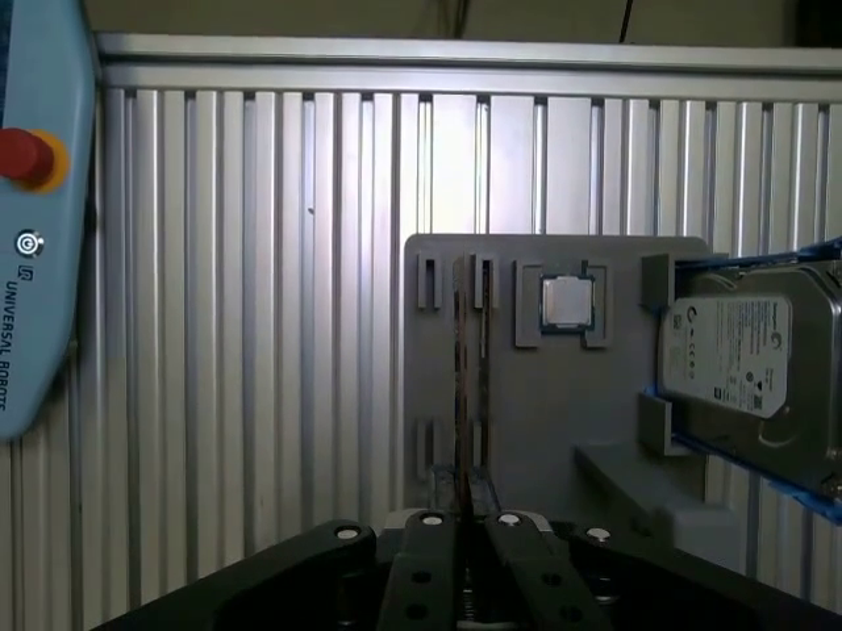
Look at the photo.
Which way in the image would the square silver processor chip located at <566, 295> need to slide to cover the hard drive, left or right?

Right.

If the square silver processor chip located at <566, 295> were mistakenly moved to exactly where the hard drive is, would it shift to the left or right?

Right.

